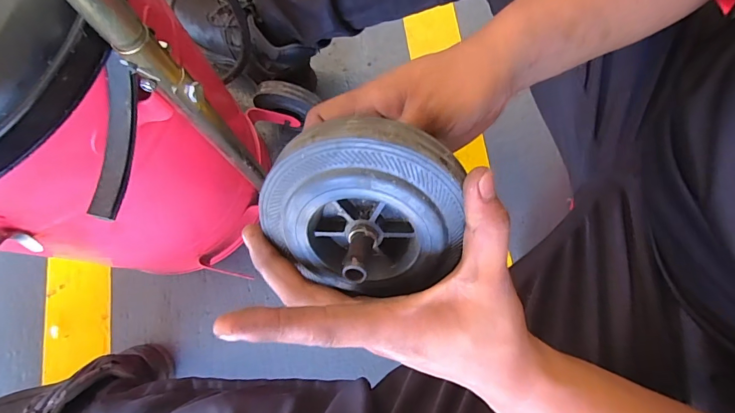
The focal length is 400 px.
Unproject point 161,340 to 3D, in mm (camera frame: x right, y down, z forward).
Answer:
(-329, 214, 640)

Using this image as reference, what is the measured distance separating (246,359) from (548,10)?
60.5 cm

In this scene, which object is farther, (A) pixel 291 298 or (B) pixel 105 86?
(B) pixel 105 86

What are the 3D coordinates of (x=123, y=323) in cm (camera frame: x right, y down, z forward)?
(-38.8, 18.6, 63.8)

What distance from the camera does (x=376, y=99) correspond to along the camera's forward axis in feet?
0.859

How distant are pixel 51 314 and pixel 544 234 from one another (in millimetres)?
809

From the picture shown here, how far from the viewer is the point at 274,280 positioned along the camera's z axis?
23.2 centimetres

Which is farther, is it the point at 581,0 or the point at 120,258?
the point at 120,258

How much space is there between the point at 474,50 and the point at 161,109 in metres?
0.241

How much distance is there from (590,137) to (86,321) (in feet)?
2.489

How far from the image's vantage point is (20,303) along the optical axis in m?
0.643

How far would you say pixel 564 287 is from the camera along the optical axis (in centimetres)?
35.4

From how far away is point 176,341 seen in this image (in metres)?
0.641

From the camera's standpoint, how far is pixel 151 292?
0.651m

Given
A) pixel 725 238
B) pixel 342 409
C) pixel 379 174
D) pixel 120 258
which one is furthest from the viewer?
pixel 120 258

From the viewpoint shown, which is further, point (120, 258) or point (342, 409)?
point (120, 258)

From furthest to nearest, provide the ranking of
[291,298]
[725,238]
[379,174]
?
[725,238]
[291,298]
[379,174]

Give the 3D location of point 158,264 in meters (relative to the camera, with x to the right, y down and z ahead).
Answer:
(-0.296, 0.082, 0.569)

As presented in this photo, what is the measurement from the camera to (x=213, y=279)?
25.70 inches

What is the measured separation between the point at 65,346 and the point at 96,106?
523 mm

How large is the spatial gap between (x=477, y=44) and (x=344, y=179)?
0.448 ft

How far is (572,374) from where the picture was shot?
24.0cm

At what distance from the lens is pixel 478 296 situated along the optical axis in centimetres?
20.7
